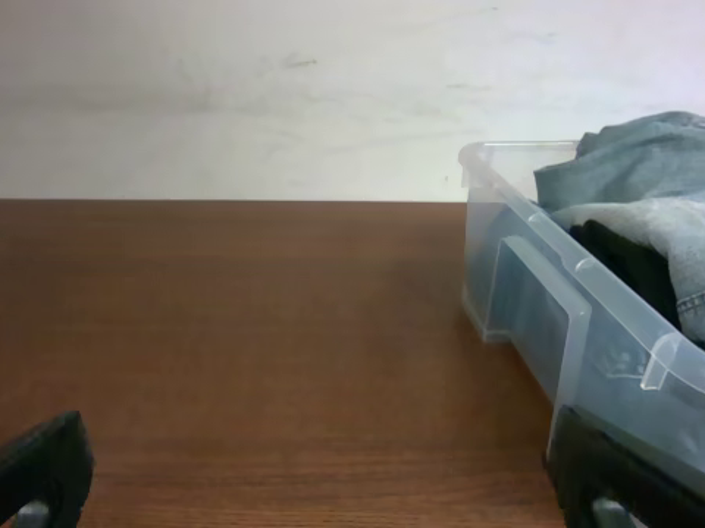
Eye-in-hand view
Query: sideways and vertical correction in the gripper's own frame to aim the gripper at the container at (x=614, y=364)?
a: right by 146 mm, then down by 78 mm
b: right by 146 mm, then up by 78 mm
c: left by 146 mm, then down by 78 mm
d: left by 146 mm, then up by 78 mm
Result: a
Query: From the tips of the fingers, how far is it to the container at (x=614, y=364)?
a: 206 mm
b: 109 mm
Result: a
